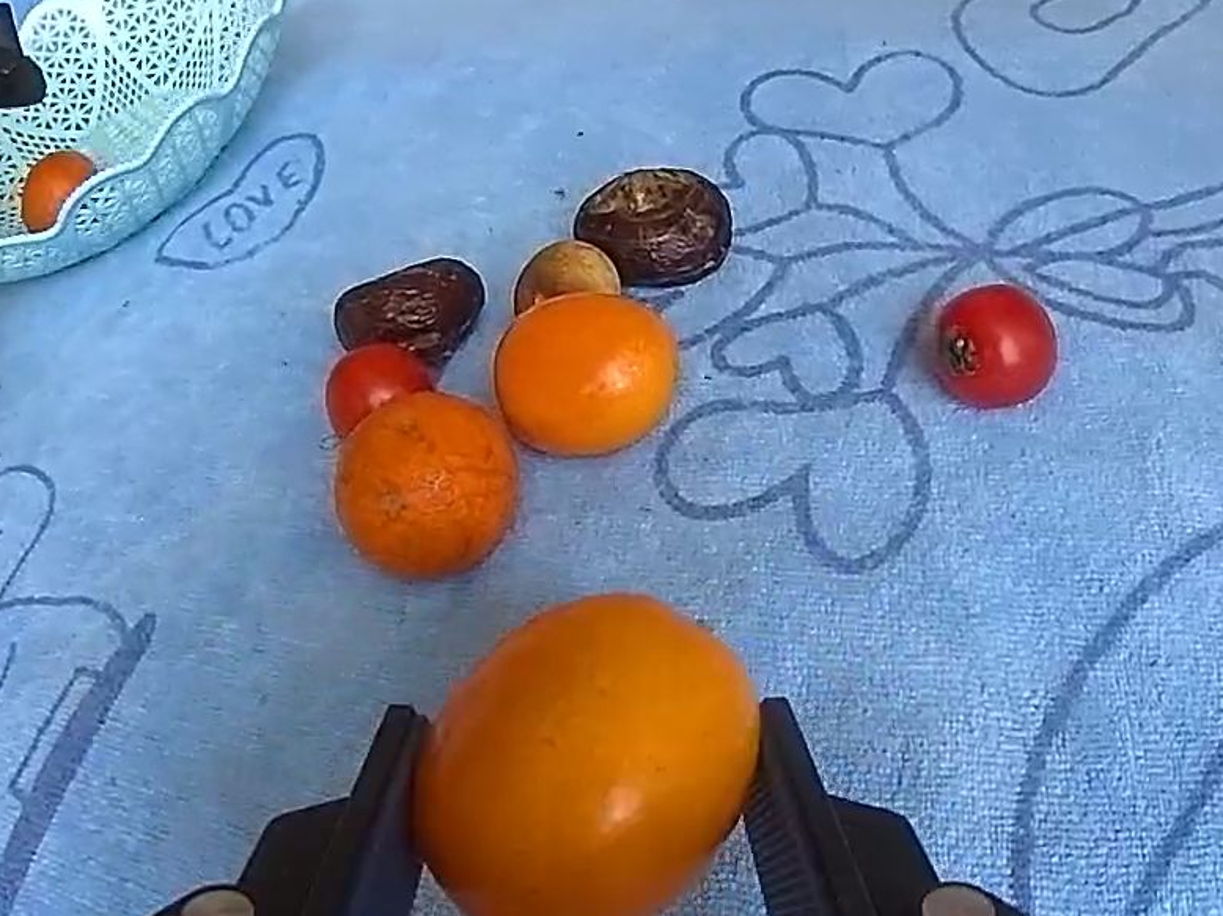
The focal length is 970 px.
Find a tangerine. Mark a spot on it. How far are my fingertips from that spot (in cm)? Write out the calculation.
Where the fingertips would meet: pixel (594, 751), depth ≈ 12.9 cm
Tangerine: pixel (425, 470), depth ≈ 19.2 cm
Ahead = object depth - fingertip depth = 19.2 - 12.9 = 6.3 cm
Right of the fingertips ≈ -3.3 cm
Down from the fingertips ≈ -3.9 cm
Total distance = √(ahead² + right² + down²) = √(6.3² + (-3.3)² + (-3.9)²) = 8.1 cm
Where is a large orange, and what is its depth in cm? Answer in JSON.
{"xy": [582, 775], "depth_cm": 9.7}
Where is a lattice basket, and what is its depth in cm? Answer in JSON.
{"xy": [154, 65], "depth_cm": 41.7}
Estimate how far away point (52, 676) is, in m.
0.21
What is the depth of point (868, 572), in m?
0.19
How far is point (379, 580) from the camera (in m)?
0.21
